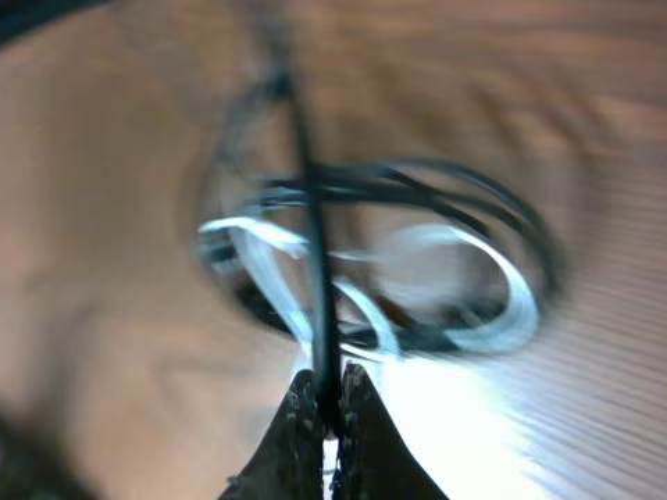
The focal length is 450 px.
So which is further, pixel (25, 365) or pixel (441, 186)?
pixel (25, 365)

What is the direct line distance between pixel (378, 293) and pixel (9, 464)? Answer in cm.
44.7 centimetres

please estimate depth for pixel (378, 293)
Answer in cm.
26.5 centimetres

